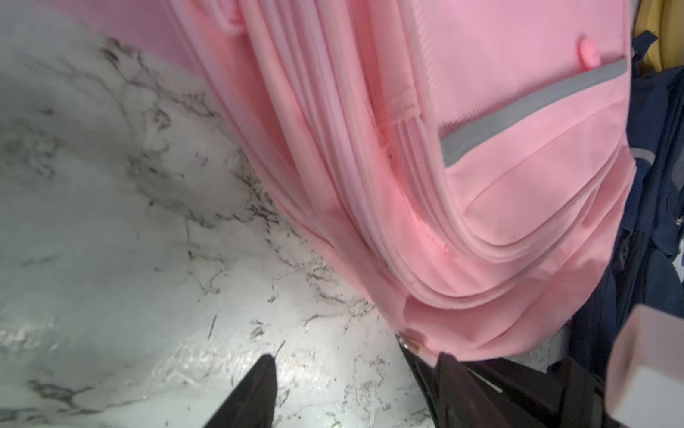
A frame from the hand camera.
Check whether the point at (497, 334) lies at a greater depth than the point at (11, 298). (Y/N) Y
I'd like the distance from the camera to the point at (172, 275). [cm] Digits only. 12.0
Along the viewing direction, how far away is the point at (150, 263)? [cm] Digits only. 11.5
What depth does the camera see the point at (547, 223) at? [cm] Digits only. 15.3
